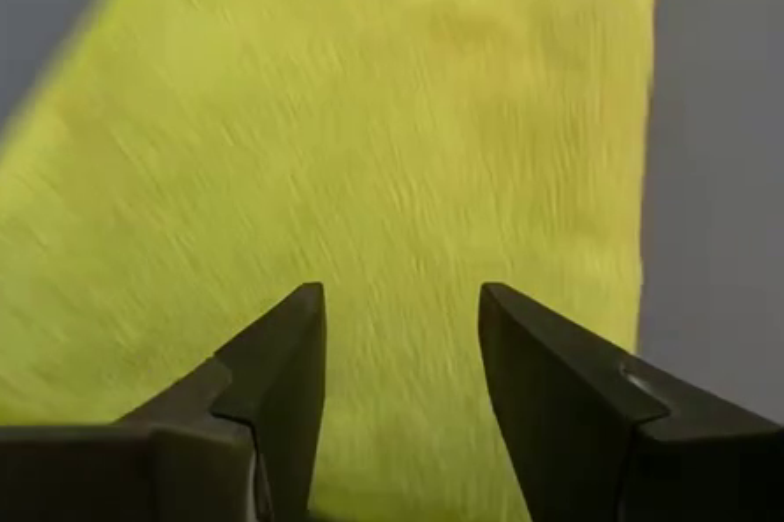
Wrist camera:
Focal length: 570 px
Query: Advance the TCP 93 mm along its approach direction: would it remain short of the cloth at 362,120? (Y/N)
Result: N
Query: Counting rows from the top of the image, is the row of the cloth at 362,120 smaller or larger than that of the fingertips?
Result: The row number is smaller for the cloth at 362,120.
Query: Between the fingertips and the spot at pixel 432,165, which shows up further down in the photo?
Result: The fingertips are further down in the photo.
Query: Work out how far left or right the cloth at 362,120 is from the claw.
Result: Centering the tool tip on the cloth at 362,120 calls for a sideways translation of 7 mm to the left.
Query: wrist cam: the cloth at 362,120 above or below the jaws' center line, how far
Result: From the hand camera's perspective, the cloth at 362,120 is offset from the gripper centerline by 27 mm up.
